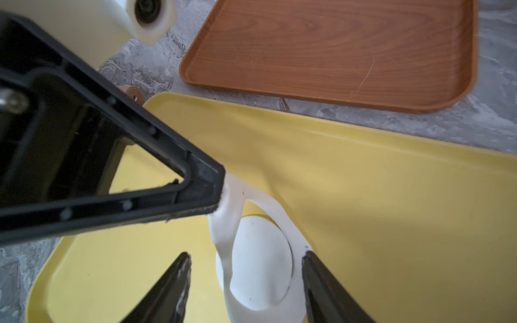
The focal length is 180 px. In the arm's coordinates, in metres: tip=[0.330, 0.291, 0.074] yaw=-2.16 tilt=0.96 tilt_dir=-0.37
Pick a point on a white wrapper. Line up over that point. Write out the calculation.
White wrapper: pixel (259, 259)
Spot straight below the gripper: (270, 260)
Offset right in the image ≈ -0.009 m
Offset up in the image ≈ 0.000 m
Image right, in the arm's axes = (cos(yaw), sin(yaw)) = (cos(-2.16), sin(-2.16)) = (-0.556, -0.831)
Image up, in the arm's axes = (-sin(yaw), cos(yaw)) = (0.831, -0.556)
Move = offset right × image right + offset up × image up = -0.009 × (-0.556, -0.831) + 0.000 × (0.831, -0.556) = (0.005, 0.007) m
New position = tip + move = (0.330, 0.291) + (0.005, 0.007) = (0.335, 0.298) m
Length of the move = √(0.005² + 0.007²) = 0.009 m
Already lined up (within 0.02 m)? 0.009 < 0.02, so yes
